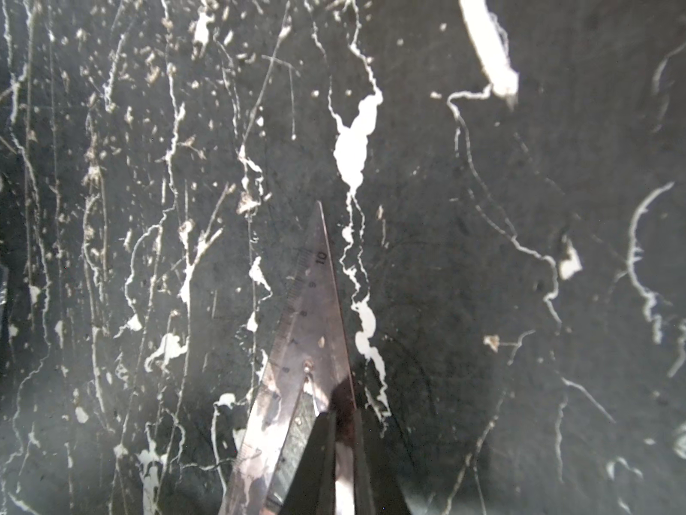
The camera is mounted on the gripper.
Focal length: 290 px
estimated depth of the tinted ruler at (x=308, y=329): 9 centimetres
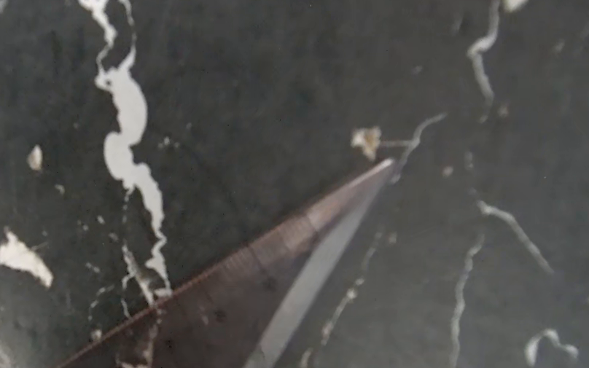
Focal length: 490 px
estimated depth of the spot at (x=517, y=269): 10 centimetres
